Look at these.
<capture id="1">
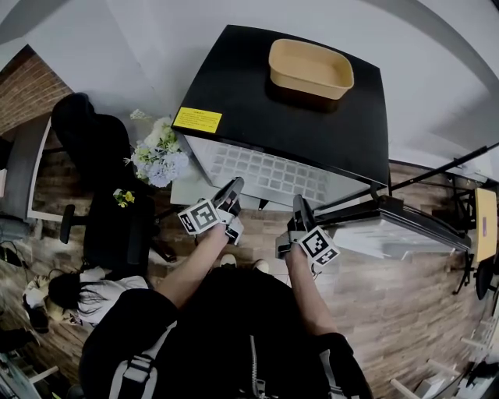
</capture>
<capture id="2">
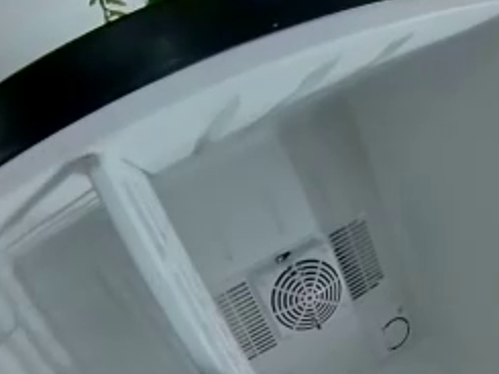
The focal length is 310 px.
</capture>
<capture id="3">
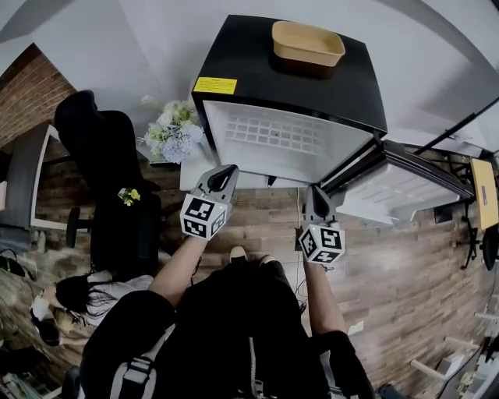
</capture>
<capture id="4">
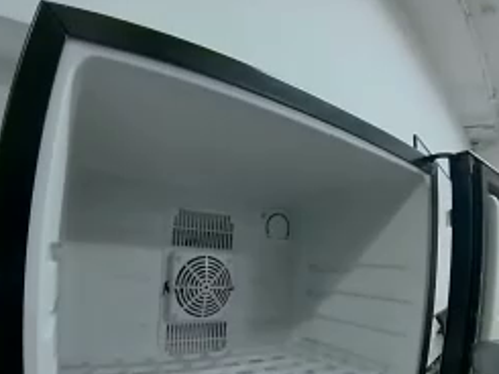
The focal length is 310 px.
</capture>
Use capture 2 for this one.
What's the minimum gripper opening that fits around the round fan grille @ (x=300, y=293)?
approximately 8 centimetres
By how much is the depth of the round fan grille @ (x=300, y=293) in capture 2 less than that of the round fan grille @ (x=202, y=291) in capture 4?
8 centimetres
